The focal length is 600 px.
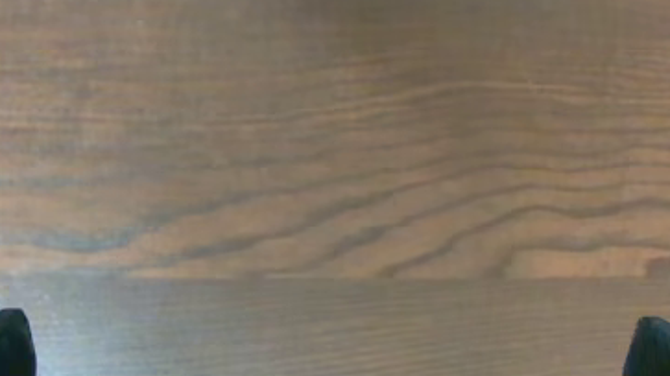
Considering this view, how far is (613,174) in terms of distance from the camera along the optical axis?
40.0cm

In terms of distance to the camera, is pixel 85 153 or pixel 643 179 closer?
pixel 85 153

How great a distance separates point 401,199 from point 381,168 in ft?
0.074

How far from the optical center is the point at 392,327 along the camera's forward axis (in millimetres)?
358

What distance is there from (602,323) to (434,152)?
15.6 cm

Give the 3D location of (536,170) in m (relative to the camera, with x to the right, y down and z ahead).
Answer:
(0.129, -0.012, 0.386)

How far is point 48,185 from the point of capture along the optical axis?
0.320m

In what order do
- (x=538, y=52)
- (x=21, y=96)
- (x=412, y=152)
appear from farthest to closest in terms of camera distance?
(x=538, y=52) > (x=412, y=152) > (x=21, y=96)

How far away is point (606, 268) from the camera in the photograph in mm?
394

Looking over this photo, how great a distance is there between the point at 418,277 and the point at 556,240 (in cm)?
9.7

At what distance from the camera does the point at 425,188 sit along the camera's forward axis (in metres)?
0.368

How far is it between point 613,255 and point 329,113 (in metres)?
0.209

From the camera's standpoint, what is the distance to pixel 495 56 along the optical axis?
0.385 meters

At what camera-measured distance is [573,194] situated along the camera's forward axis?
392 mm

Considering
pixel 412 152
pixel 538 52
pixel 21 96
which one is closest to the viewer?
pixel 21 96

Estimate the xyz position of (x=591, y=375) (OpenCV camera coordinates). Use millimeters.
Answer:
(161, 117, 386)

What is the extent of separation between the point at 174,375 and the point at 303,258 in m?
0.093

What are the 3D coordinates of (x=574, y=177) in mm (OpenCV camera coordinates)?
(157, -7, 393)

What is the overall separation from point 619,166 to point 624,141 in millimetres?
18

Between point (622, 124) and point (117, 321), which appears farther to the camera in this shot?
point (622, 124)

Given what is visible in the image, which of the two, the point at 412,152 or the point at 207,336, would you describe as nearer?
the point at 207,336

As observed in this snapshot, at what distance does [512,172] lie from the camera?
0.382 metres

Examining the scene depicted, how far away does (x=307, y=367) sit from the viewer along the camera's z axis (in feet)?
1.134
